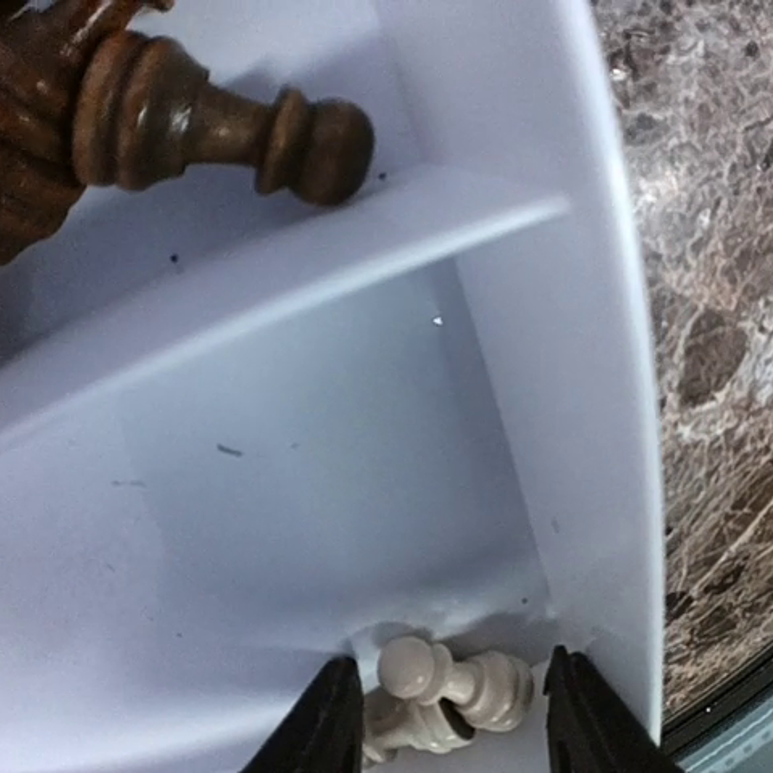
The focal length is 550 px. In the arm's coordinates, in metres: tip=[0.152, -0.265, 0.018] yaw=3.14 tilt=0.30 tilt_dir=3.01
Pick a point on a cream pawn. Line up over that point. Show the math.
Cream pawn: pixel (464, 691)
Where the gripper would land: (455, 681)
Gap right in the image ≈ 0.000 m
Gap up in the image ≈ 0.005 m
Image right, in the arm's axes = (cos(yaw), sin(yaw)) = (cos(3.14), sin(3.14)) = (-1.000, 0.002)
Image up, in the arm's axes = (-sin(yaw), cos(yaw)) = (-0.002, -1.000)
Move = gap right · image right + gap up · image up = 0.000 · (-1.000, 0.002) + 0.005 · (-0.002, -1.000) = (0.000, -0.005) m
New position = tip + move = (0.152, -0.265) + (0.000, -0.005) = (0.152, -0.270) m
Length of the move = √(0.000² + (-0.005)²) = 0.005 m
Lined up before the move (within 0.02 m)? 0.005 < 0.02, so yes
